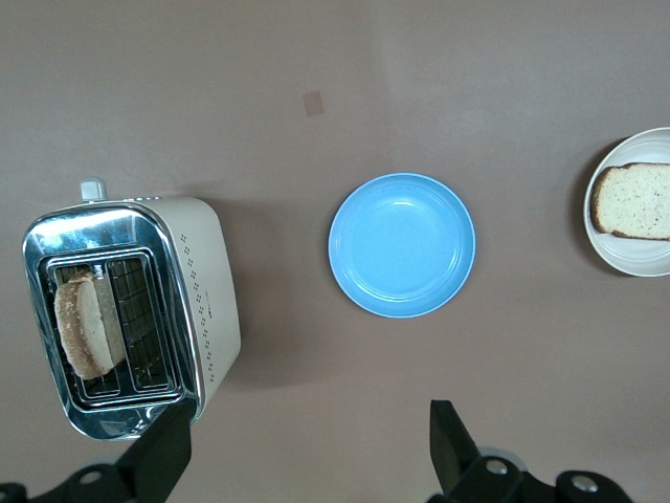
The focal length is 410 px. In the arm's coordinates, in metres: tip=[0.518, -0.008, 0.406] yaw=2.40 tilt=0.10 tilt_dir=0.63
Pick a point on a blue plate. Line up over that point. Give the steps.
Blue plate: at (401, 241)
Where the gripper would land: (336, 247)
Offset right in the picture ~ 0.089 m
Offset up in the picture ~ 0.005 m
Picture right, in the arm's axes = (cos(yaw), sin(yaw)) = (cos(2.40), sin(2.40)) = (-0.737, 0.675)
Picture up, in the arm's axes = (-sin(yaw), cos(yaw)) = (-0.675, -0.737)
Move = offset right * picture right + offset up * picture up = 0.089 * (-0.737, 0.675) + 0.005 * (-0.675, -0.737) = (-0.069, 0.056) m
New position = tip + move = (0.518, -0.008) + (-0.069, 0.056) = (0.449, 0.048) m
Distance to move = sqrt((-0.069)**2 + 0.056**2) = 0.089 m
Lined up before the move (within 0.02 m)? 0.089 >= 0.02, so no
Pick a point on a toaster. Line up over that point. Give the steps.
Toaster: at (157, 246)
Where the gripper would land: (336, 247)
Offset right in the picture ~ -0.168 m
Offset up in the picture ~ 0.031 m
Picture right, in the arm's axes = (cos(yaw), sin(yaw)) = (cos(2.40), sin(2.40)) = (-0.737, 0.675)
Picture up, in the arm's axes = (-sin(yaw), cos(yaw)) = (-0.675, -0.737)
Move = offset right * picture right + offset up * picture up = -0.168 * (-0.737, 0.675) + 0.031 * (-0.675, -0.737) = (0.103, -0.136) m
New position = tip + move = (0.518, -0.008) + (0.103, -0.136) = (0.621, -0.144) m
Distance to move = sqrt(0.103**2 + (-0.136)**2) = 0.171 m
Lined up before the move (within 0.02 m)? 0.171 >= 0.02, so no
